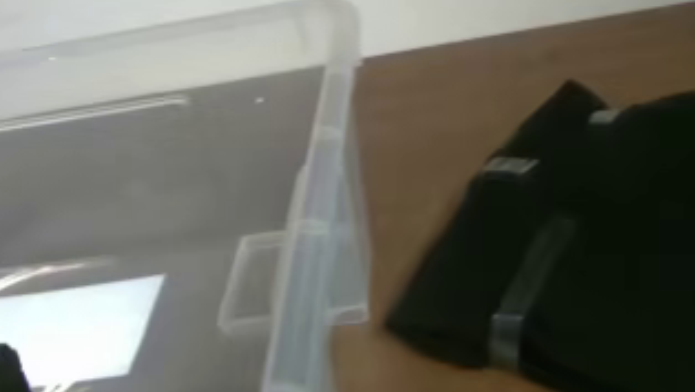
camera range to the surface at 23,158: 41 cm.
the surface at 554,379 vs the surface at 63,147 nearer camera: The surface at 554,379.
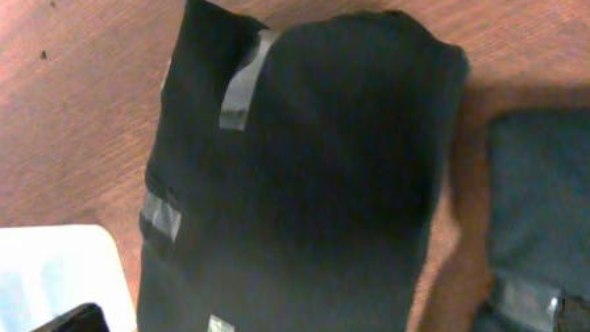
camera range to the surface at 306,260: 16 cm.
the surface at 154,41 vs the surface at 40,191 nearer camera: The surface at 154,41.
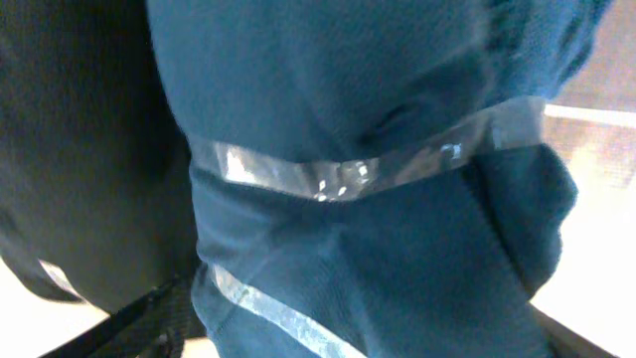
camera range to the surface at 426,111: 8 cm.
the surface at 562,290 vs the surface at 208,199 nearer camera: The surface at 208,199.
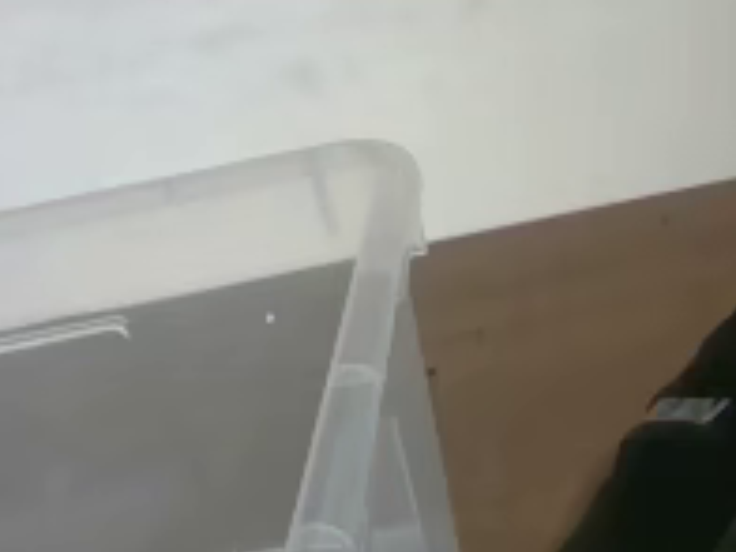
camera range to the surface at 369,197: 34 cm.
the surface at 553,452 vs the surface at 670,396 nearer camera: The surface at 670,396.
